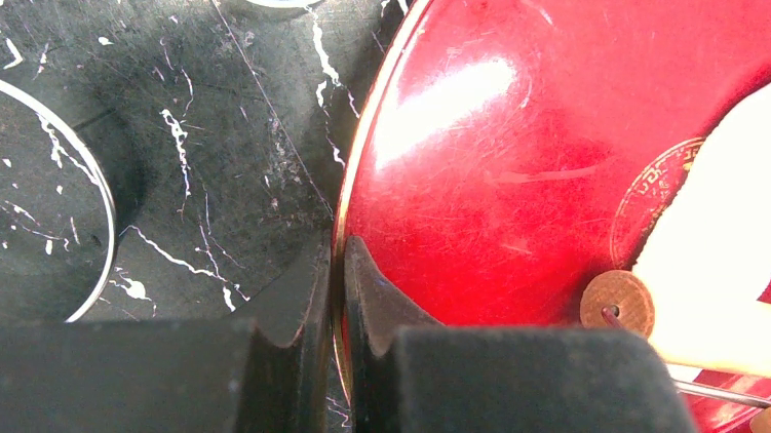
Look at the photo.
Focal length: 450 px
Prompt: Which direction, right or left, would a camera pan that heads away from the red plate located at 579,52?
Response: Left.

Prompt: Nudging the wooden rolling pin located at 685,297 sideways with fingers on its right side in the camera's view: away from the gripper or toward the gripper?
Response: Toward the gripper.

